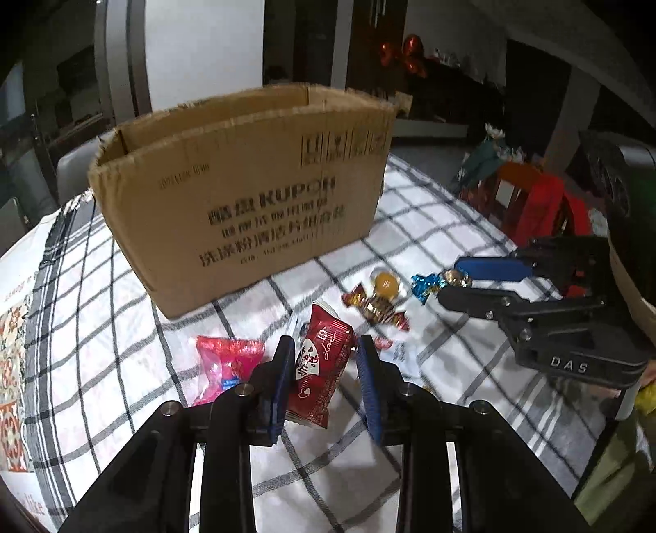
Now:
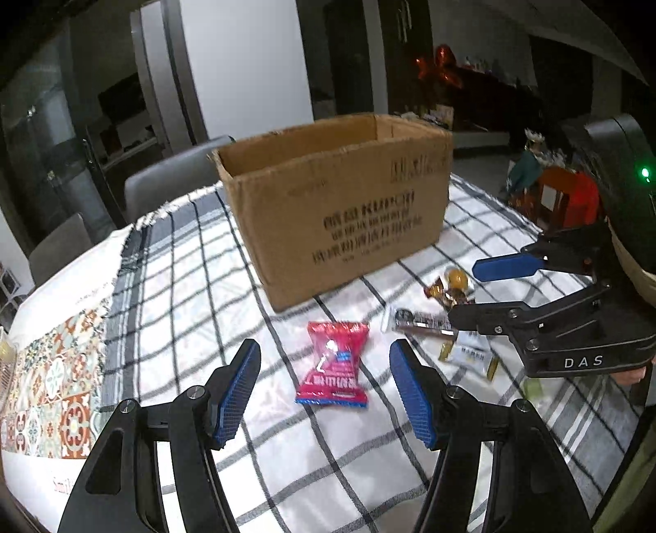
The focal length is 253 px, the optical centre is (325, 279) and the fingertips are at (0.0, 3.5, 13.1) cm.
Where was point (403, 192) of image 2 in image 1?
[319, 177]
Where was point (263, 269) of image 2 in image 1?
[143, 273]
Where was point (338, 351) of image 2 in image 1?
[222, 377]
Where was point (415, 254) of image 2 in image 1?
[337, 251]
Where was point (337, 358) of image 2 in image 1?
[222, 385]
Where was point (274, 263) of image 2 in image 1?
[153, 266]
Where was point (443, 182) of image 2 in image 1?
[377, 166]
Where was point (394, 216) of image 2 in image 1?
[306, 207]
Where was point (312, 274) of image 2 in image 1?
[205, 276]
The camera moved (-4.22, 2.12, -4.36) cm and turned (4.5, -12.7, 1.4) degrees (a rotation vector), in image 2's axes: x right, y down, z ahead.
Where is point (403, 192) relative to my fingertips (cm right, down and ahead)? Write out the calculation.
In image 1: (319, 177)
Lens distortion: too large to triangulate
Depth by eye ≈ 22.9 cm
Right of the camera ≈ 7.7 cm
Down from the camera ≈ -8.5 cm
From the fingertips = (right, down, depth) − fingertips = (7.7, -8.5, 22.9) − (0.0, 3.5, 13.1) = (7.7, -12.0, 9.8) cm
Would closing now pinch that exact spot? no
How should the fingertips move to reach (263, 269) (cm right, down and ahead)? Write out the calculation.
In image 1: (143, 273)
Lens distortion: too large to triangulate
Depth by eye ≈ 21.9 cm
Right of the camera = (x − centre x) × depth / focal length = (263 − 325) × 21.9 / 253 = -5.4 cm
Down from the camera = (y − centre y) × depth / focal length = (269 − 279) × 21.9 / 253 = -0.9 cm
From the fingertips = (right, down, depth) − fingertips = (-5.4, -0.9, 21.9) − (0.0, 3.5, 13.1) = (-5.4, -4.4, 8.8) cm
Would closing now pinch that exact spot? no
